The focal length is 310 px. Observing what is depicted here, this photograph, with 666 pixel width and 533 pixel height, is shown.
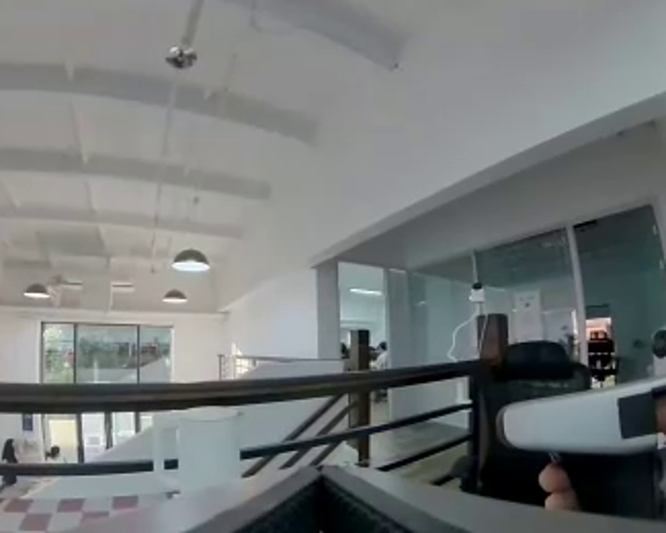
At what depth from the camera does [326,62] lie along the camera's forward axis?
2.78 meters

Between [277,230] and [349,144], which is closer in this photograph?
[349,144]

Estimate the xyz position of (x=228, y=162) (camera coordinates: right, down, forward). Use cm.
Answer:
(-144.3, -148.5, 417.3)

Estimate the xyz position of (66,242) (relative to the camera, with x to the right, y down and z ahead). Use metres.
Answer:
(-5.083, -0.615, 4.814)

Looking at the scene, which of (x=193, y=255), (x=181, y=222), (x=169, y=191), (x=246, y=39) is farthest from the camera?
(x=181, y=222)

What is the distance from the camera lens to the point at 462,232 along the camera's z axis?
11.176ft

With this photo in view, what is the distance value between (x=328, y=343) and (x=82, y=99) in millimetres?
4120

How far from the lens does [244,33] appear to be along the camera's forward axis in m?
2.40

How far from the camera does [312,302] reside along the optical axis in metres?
3.99

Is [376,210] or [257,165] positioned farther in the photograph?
[257,165]

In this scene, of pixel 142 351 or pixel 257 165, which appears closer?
pixel 257 165

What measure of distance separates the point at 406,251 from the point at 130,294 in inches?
214.75

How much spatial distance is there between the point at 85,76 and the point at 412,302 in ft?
17.27

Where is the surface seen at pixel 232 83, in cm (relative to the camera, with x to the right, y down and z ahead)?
(-100.3, -193.2, 294.3)

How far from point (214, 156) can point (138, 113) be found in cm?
113.7

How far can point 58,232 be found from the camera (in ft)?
15.10

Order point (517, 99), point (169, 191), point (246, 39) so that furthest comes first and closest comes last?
1. point (169, 191)
2. point (246, 39)
3. point (517, 99)

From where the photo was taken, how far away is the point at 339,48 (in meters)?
2.62

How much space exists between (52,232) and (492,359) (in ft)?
22.70

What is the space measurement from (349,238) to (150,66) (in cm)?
265.0

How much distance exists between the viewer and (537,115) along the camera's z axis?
152.8 centimetres

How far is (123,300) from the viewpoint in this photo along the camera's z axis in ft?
18.25

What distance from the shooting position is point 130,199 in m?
4.50
